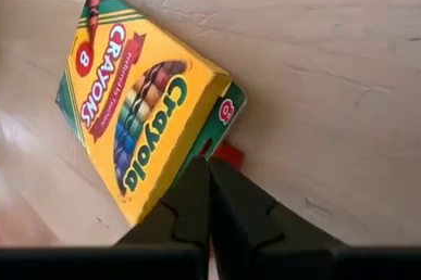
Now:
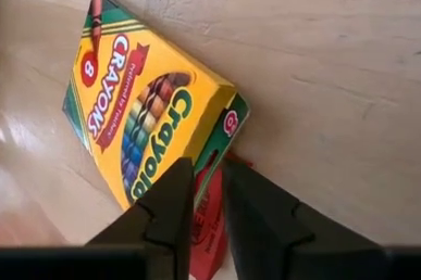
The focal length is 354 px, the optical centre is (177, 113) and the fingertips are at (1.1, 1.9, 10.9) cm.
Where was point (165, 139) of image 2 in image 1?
[160, 127]
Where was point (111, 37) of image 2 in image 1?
[108, 27]
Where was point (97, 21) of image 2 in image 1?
[94, 11]
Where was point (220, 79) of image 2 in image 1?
[216, 68]
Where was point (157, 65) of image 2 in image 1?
[153, 54]
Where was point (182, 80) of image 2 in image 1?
[178, 68]
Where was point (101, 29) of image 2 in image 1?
[98, 19]
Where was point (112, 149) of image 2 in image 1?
[105, 138]
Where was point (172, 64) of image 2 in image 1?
[168, 53]
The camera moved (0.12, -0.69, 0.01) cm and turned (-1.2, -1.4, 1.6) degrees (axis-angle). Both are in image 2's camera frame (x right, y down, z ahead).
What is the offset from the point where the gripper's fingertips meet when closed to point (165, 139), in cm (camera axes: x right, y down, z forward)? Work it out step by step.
In image 1: (160, 127)
Lens distortion: small
Without the rotation = (160, 127) rotated by (1.2, 1.4, -1.6) degrees = (169, 120)
Disparity in y = 120 − 139 = -19 px
Pixels from centre = 120 − 113 = 7 px
Depth = (focal length × move down − pixels from centre × move ahead) / disparity = (354 × (-0.69) − 7 × 0.01) / (-19) = (-244.26 − 0.07) / (-19) = -244.33 / (-19) = 12.9 cm
Right of the camera = (x − centre x) × depth / focal length = (165 − 177) × 12.9 / 354 = -0.4 cm
Down from the camera = (y − centre y) × depth / focal length = (139 − 113) × 12.9 / 354 = 0.9 cm
Offset = (right, down, depth) − fingertips = (-0.4, 0.9, 12.9) − (1.1, 1.9, 10.9) = (-1.5, -1.0, 2.0) cm
Would closing now pinch that exact spot? no
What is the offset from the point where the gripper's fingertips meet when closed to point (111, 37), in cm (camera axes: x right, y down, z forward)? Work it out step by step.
In image 1: (108, 27)
Lens distortion: small
Without the rotation = (108, 27) rotated by (1.2, 1.4, -1.6) degrees = (114, 21)
Disparity in y = 21 − 37 = -16 px
Pixels from centre = 21 − 113 = -92 px
Depth = (focal length × move down − pixels from centre × move ahead) / disparity = (354 × (-0.69) − (-92) × 0.01) / (-16) = (-244.26 − (-0.92)) / (-16) = -243.34 / (-16) = 15.2 cm
Right of the camera = (x − centre x) × depth / focal length = (111 − 177) × 15.2 / 354 = -2.8 cm
Down from the camera = (y − centre y) × depth / focal length = (37 − 113) × 15.2 / 354 = -3.3 cm
Offset = (right, down, depth) − fingertips = (-2.8, -3.3, 15.2) − (1.1, 1.9, 10.9) = (-3.9, -5.2, 4.3) cm
Would closing now pinch that exact spot? no
